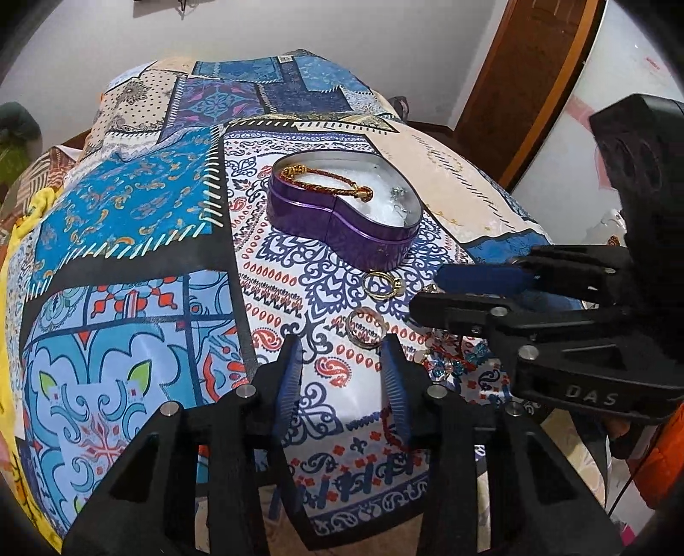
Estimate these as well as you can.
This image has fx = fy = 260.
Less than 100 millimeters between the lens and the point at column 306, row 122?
no
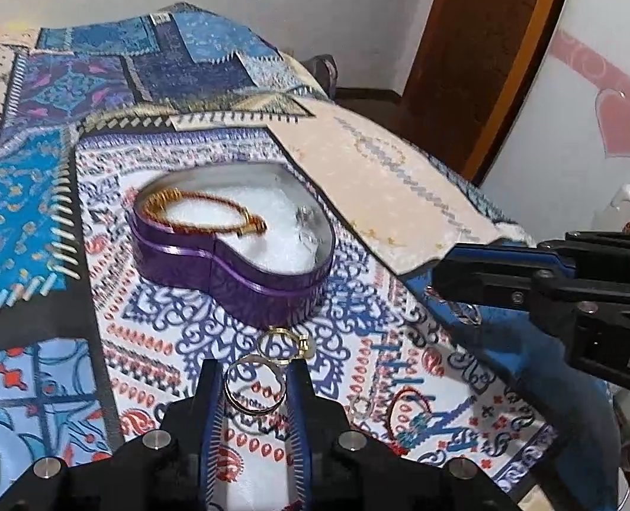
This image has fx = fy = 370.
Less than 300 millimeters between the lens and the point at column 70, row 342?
yes
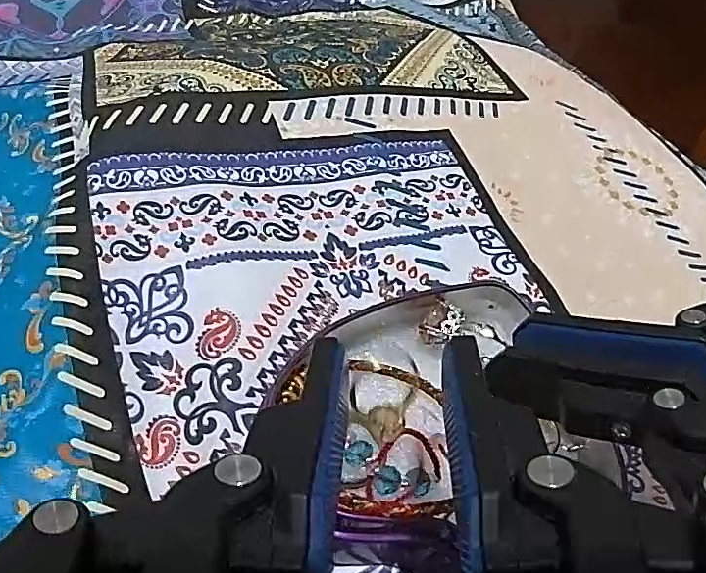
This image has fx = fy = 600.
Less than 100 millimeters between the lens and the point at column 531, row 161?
no
